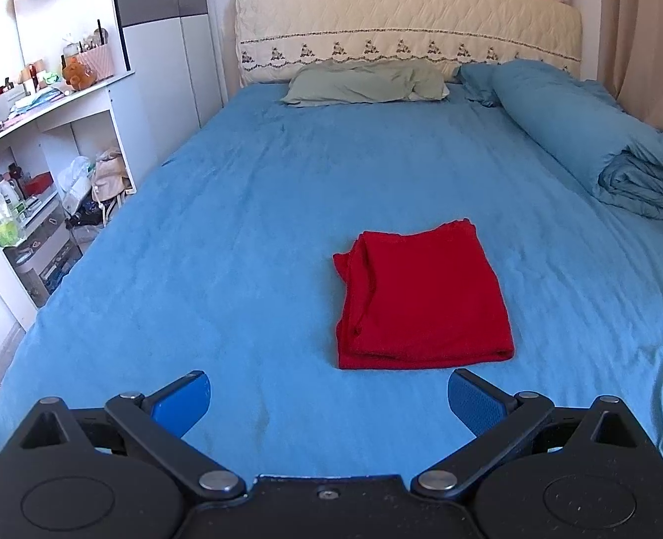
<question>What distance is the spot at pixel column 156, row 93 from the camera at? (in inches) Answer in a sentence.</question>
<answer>From the lens, the spot at pixel column 156, row 93 is about 45.8 inches away.</answer>
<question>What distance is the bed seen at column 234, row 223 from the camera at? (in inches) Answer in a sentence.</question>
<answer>From the lens, the bed seen at column 234, row 223 is about 27.9 inches away.</answer>
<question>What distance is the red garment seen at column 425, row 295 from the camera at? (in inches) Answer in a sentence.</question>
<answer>From the lens, the red garment seen at column 425, row 295 is about 19.9 inches away.</answer>
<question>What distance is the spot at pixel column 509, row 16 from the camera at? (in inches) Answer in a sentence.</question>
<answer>From the lens, the spot at pixel column 509, row 16 is about 53.3 inches away.</answer>
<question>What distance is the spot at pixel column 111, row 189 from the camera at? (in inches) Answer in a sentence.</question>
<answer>From the lens, the spot at pixel column 111, row 189 is about 42.5 inches away.</answer>
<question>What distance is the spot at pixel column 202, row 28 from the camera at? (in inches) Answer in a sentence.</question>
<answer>From the lens, the spot at pixel column 202, row 28 is about 57.9 inches away.</answer>
